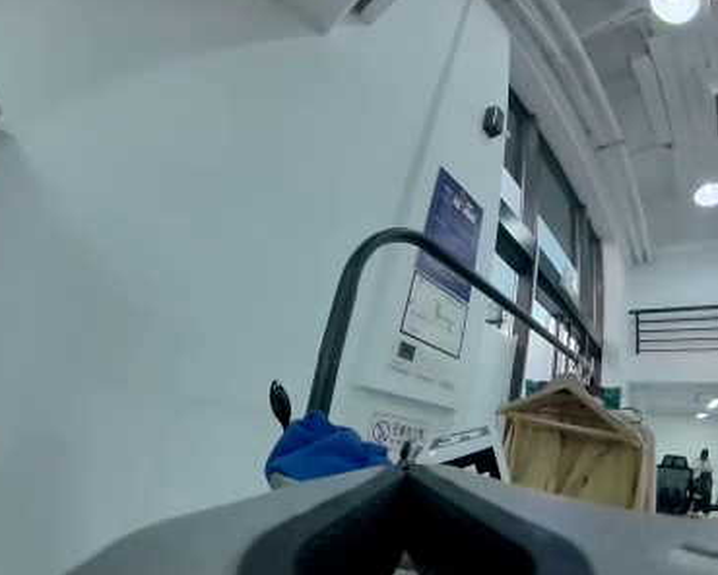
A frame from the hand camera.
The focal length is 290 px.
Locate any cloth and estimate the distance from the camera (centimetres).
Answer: (321, 451), 21.2 centimetres
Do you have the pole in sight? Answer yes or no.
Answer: yes
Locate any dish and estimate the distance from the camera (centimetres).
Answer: no dish visible
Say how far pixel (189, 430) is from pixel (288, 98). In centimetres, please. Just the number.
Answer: 87.3
